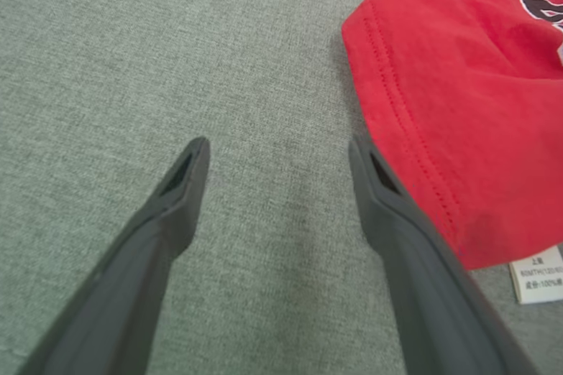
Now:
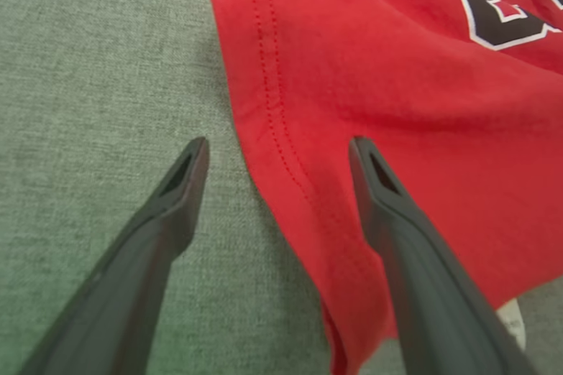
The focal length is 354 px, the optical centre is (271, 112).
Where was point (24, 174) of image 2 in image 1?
[290, 158]
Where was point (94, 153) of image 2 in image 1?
[335, 152]
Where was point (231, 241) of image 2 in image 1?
hidden
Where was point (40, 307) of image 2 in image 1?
[304, 255]
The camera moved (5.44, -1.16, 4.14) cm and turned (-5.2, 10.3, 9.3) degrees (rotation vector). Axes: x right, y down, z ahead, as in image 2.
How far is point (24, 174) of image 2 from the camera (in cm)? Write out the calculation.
In image 1: (290, 158)
Lens distortion: small
Corrected for the turn = (290, 158) rotated by (5.2, -10.3, -9.3) degrees = (231, 127)
Disparity in x = 231 - 24 = 207 px
Pixels from centre = 231 - 271 = -40 px
Depth = (focal length * move right - pixels from centre * move ahead) / disparity = (354 * 5.44 - (-40) * 4.14) / 207 = (1925.76 - (-165.6)) / 207 = 2091.36 / 207 = 10.1 cm
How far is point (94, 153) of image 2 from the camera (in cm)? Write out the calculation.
In image 1: (335, 152)
Lens distortion: small
Corrected for the turn = (335, 152) rotated by (5.2, -10.3, -9.3) degrees = (274, 114)
Disparity in x = 274 - 94 = 180 px
Pixels from centre = 274 - 271 = 3 px
Depth = (focal length * move right - pixels from centre * move ahead) / disparity = (354 * 5.44 - 3 * 4.14) / 180 = (1925.76 - 12.42) / 180 = 1913.34 / 180 = 10.6 cm
